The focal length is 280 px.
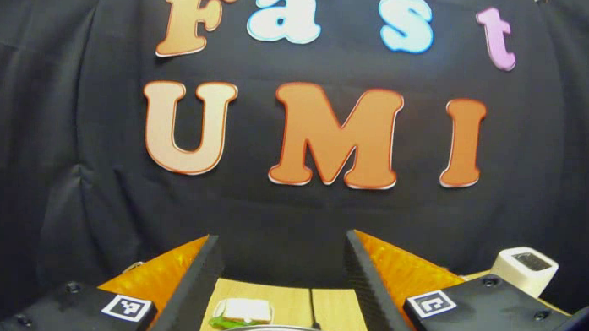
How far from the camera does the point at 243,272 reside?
0.859m

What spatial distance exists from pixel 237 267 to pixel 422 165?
0.690 meters

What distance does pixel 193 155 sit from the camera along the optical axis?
79.0cm

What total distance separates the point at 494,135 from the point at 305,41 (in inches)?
27.24

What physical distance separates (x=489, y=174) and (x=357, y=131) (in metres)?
0.478

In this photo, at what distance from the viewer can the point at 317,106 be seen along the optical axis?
0.728 meters

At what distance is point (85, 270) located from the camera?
0.703 meters

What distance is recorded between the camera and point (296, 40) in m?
0.724

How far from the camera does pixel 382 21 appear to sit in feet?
2.256

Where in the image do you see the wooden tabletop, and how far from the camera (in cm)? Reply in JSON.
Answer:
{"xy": [325, 311], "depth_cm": 72.0}

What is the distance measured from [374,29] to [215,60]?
51.1cm

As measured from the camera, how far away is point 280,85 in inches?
28.96

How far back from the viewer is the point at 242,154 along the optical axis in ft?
2.551

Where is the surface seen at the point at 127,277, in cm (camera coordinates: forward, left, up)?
(9.1, 6.9, -6.0)

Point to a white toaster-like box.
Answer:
(524, 267)

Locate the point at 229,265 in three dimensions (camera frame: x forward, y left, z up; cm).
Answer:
(85.6, 21.1, -40.0)
